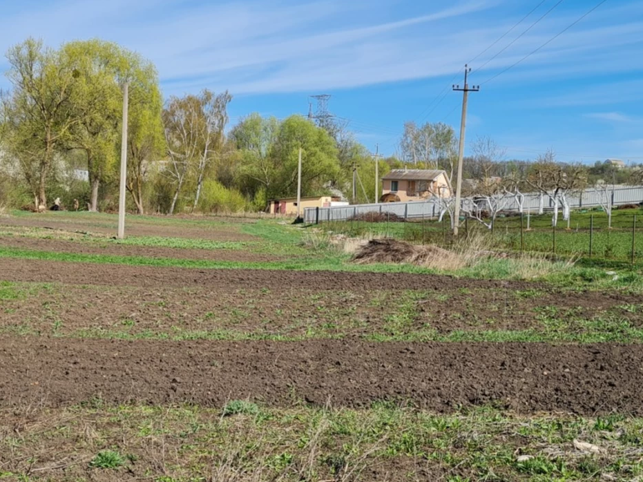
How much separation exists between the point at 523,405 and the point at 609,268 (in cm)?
1419

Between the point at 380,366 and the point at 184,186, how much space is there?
183 ft

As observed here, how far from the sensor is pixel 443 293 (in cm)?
1449

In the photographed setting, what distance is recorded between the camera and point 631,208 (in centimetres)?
6051

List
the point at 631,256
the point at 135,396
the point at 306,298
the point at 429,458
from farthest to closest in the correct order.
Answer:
the point at 631,256
the point at 306,298
the point at 135,396
the point at 429,458

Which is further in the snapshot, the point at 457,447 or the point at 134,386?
the point at 134,386

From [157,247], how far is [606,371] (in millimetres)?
18645

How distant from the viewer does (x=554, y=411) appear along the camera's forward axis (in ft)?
21.3

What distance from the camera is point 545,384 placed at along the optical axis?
7.42 m

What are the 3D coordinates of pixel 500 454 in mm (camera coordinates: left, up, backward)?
(-1172, -1415, -5091)

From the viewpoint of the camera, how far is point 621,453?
5188mm

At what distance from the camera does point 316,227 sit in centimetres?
4287

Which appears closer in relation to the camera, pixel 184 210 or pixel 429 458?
pixel 429 458

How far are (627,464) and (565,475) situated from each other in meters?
0.48

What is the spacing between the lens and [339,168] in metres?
79.3

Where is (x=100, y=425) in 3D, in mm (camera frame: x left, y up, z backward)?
(1691, -1411, -5449)

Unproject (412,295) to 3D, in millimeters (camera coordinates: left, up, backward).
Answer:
(-1689, -1031, -14169)

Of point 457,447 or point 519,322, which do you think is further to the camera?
point 519,322

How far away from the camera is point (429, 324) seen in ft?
36.1

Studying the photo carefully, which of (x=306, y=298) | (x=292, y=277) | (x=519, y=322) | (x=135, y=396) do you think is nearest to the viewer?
(x=135, y=396)

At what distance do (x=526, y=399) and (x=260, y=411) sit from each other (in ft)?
8.10

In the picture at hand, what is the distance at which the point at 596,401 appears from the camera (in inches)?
269

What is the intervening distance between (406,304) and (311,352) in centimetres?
467
